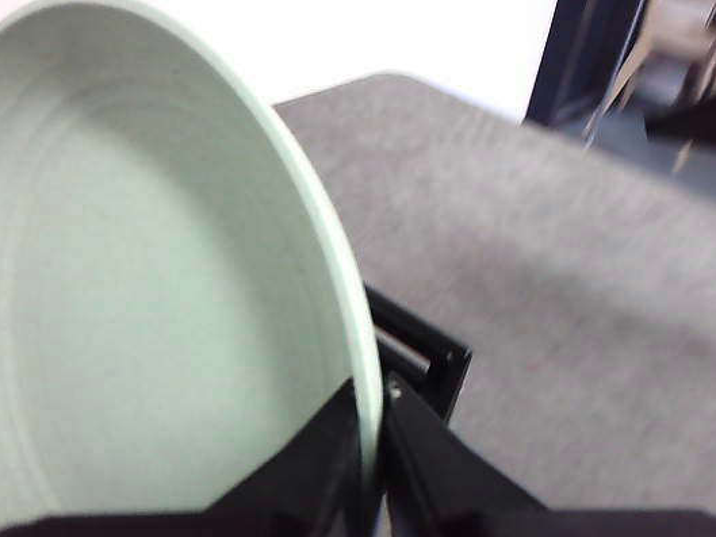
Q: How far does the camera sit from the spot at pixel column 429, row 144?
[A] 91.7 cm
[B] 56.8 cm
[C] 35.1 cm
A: A
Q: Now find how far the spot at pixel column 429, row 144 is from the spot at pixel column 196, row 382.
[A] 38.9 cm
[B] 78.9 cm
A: B
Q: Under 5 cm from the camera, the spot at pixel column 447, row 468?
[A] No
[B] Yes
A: A
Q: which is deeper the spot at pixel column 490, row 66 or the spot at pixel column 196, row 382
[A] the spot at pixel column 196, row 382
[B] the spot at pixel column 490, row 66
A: B
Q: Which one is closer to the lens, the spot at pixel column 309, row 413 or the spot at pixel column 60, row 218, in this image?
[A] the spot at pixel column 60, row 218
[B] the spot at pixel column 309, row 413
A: B
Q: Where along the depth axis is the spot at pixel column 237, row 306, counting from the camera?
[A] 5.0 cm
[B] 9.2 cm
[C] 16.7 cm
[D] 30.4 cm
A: C
